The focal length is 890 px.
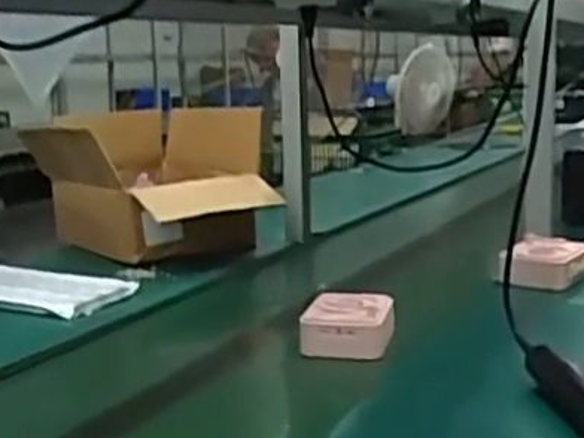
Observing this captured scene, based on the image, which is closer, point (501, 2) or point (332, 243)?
point (501, 2)

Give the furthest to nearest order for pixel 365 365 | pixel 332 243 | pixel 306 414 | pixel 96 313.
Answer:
pixel 332 243 → pixel 96 313 → pixel 365 365 → pixel 306 414

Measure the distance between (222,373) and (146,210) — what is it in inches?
21.10

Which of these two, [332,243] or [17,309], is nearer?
[17,309]

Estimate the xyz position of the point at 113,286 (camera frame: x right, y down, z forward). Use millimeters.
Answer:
(-260, 99, 1283)

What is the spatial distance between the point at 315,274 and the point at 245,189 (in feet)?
0.636

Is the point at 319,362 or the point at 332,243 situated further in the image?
the point at 332,243

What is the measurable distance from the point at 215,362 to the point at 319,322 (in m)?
0.134

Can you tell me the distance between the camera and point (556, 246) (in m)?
1.309

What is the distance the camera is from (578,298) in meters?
1.271

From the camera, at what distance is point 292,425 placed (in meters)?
0.854

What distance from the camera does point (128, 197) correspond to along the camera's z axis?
1426mm

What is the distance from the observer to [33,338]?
1.130 m

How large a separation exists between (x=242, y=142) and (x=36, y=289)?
1.817 ft

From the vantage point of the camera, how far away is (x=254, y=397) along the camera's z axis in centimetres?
88.7

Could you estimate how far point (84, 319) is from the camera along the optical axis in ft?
3.844

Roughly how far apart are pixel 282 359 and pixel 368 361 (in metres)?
0.099

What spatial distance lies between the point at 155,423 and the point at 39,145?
3.068 ft

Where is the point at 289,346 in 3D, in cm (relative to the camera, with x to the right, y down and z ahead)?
(-0.3, 15.1, 105.1)

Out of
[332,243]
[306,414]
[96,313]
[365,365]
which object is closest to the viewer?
[306,414]

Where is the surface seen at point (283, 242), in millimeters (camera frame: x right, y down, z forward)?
(-15, 42, 1607)

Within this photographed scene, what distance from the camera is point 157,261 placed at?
1.476m

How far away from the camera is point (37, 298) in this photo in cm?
124.9
